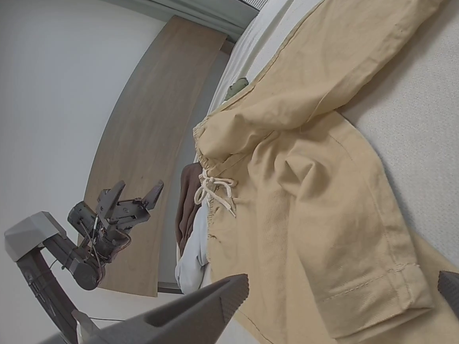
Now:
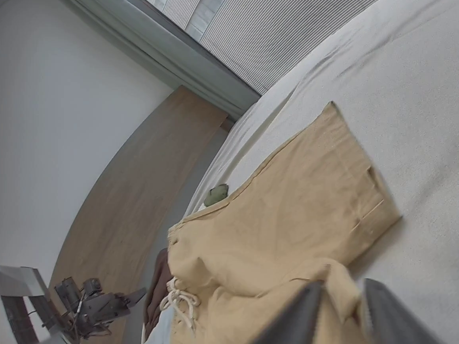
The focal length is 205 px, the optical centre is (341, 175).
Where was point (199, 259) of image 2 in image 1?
[237, 117]
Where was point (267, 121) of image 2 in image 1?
[280, 14]
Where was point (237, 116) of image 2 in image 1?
[239, 31]
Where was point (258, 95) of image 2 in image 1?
[257, 7]
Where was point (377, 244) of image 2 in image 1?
[444, 13]
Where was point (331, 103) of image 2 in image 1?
out of view
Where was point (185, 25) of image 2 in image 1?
out of view
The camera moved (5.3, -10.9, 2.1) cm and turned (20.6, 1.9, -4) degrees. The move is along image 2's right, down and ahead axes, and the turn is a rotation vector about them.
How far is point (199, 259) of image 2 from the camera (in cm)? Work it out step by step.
In image 1: (237, 117)
Lens distortion: too large to triangulate
Estimated depth ≈ 23.3 cm
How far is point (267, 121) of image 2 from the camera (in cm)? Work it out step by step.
In image 1: (280, 14)
Lens distortion: too large to triangulate
Estimated depth ≈ 55.9 cm
